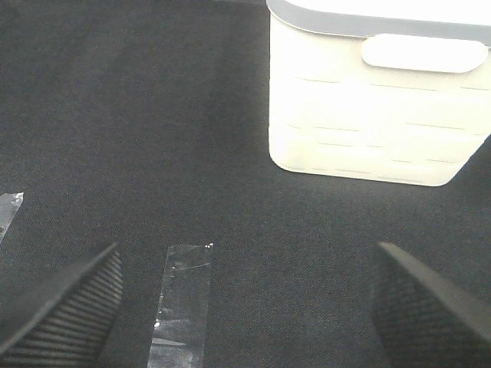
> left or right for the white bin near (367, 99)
right
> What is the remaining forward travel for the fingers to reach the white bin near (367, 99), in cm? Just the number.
22.6
